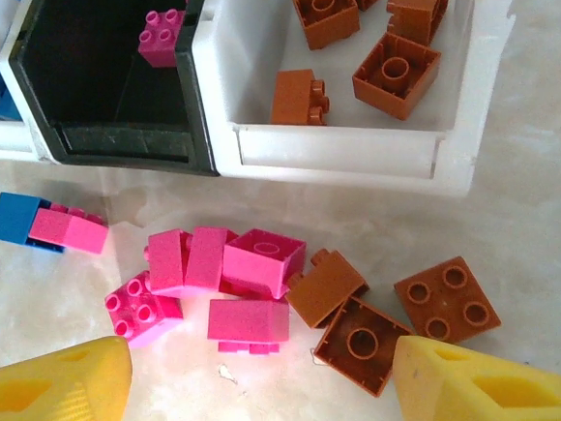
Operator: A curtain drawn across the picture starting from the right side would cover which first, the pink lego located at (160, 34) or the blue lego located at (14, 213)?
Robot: the pink lego
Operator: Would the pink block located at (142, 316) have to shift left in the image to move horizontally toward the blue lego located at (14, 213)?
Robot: yes
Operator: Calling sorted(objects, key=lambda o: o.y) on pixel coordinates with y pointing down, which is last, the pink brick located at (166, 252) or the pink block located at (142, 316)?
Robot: the pink block
